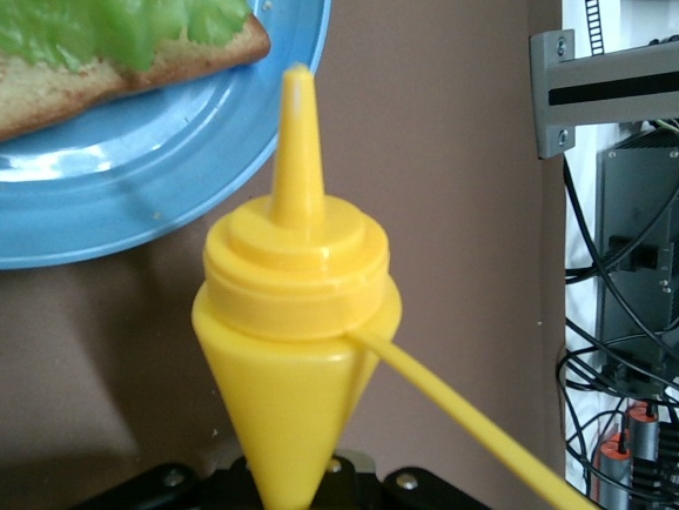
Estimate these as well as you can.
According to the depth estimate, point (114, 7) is 111 mm from the camera.
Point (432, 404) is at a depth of 284 mm.
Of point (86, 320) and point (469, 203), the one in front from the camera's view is point (86, 320).
